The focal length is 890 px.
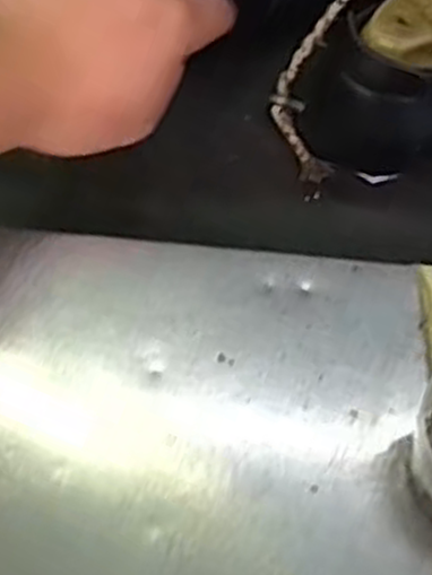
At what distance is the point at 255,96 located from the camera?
0.473 meters

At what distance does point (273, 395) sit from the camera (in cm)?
35.8

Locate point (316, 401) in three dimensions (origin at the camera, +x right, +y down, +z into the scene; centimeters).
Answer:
(3.8, 4.4, 35.9)

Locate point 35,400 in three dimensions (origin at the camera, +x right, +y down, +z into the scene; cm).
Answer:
(-7.1, 4.4, 34.9)

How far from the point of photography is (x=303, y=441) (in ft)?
1.148

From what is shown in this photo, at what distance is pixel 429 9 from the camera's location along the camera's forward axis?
0.404 metres

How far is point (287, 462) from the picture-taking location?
1.133 feet

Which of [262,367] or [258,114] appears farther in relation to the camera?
[258,114]

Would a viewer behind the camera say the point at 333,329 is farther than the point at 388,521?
Yes

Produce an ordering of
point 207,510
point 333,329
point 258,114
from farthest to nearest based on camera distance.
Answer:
1. point 258,114
2. point 333,329
3. point 207,510

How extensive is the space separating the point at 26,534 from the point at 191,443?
0.069 m

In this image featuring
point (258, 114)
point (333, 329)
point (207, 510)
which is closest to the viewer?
point (207, 510)

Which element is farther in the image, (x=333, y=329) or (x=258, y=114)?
(x=258, y=114)

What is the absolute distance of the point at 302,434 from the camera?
1.152ft

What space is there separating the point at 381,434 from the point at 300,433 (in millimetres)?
31

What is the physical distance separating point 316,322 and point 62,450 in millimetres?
116

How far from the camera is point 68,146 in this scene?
1.157 ft

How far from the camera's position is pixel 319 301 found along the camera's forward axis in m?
0.382

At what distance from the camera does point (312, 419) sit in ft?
1.164

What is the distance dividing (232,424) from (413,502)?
70mm

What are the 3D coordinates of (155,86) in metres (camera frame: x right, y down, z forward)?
(-0.025, -0.083, 0.362)

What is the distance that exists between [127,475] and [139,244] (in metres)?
0.104

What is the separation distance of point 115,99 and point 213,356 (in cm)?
11.0
